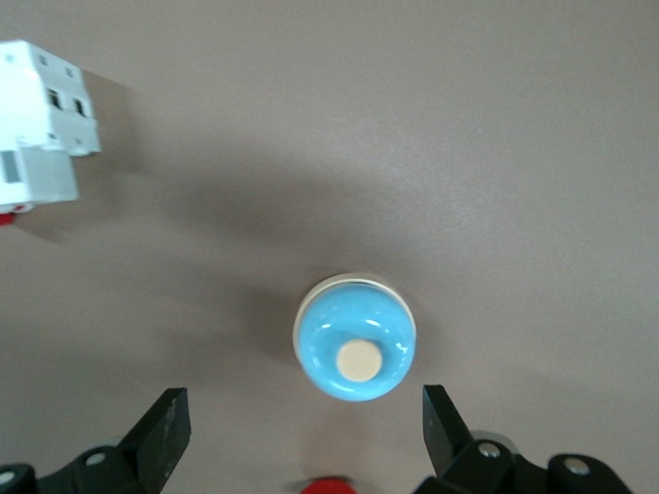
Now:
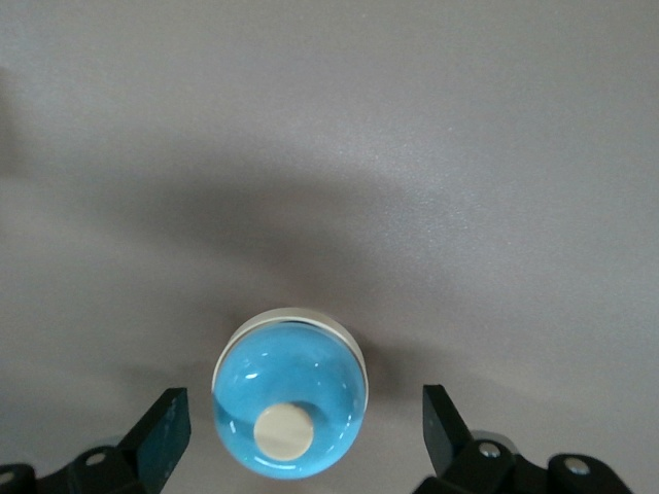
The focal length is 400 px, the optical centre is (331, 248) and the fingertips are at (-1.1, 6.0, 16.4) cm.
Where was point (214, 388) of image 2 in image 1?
[297, 336]
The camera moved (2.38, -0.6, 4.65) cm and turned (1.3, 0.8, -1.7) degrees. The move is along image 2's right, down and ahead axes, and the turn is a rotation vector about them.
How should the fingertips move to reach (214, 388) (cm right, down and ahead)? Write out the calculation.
Same point in image 1: (297, 336)
Lens distortion: small
Corrected for the turn = (297, 336) rotated by (-1.3, -0.8, 1.7) degrees = (288, 345)
Shift in x = 288 - 214 = 74 px
Pixels from centre = 288 - 331 = -43 px
Depth = (focal length * move right - pixels from centre * move ahead) / shift = (400 * 2.38 - (-43) * 4.65) / 74 = (952 - (-199.95)) / 74 = 1151.95 / 74 = 15.6 cm
Right of the camera = (x - centre x) * depth / focal length = (214 - 331) * 15.6 / 400 = -4.6 cm
Down from the camera = (y - centre y) * depth / focal length = (388 - 248) * 15.6 / 400 = 5.5 cm
From the fingertips = (right, down, depth) - fingertips = (-4.6, 5.5, 15.6) - (-1.1, 6.0, 16.4) = (-3.5, -0.5, -0.8) cm
Is that point where the fingertips would close? maybe
